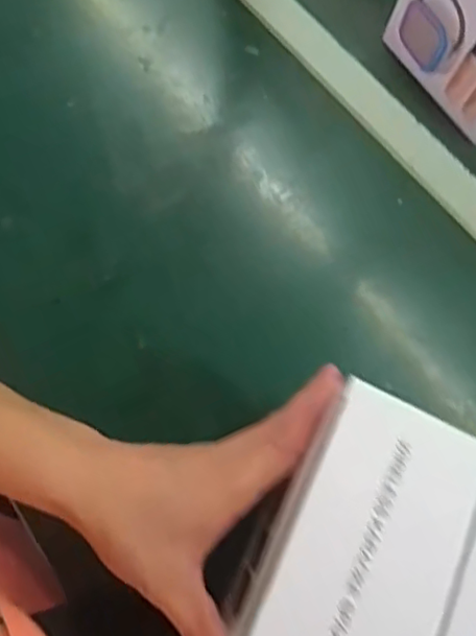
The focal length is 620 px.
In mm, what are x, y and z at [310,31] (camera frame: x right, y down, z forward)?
(71, -283, 568)

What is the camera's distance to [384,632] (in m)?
0.301

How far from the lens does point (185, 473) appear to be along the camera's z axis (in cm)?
35.5

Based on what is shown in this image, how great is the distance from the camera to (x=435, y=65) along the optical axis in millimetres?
526

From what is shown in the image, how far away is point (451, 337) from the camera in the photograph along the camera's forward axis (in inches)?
19.38

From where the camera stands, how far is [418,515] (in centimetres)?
31.3

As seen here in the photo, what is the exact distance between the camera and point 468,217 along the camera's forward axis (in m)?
0.515

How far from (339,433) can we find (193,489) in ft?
0.282

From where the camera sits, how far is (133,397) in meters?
0.460

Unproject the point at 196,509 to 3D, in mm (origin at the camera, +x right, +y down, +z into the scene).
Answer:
(-22, 97, 347)

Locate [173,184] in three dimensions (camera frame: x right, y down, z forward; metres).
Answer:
(-0.055, -0.118, 0.511)

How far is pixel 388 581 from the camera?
30.5cm

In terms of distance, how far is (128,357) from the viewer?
1.541 feet

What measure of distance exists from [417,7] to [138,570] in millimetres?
480
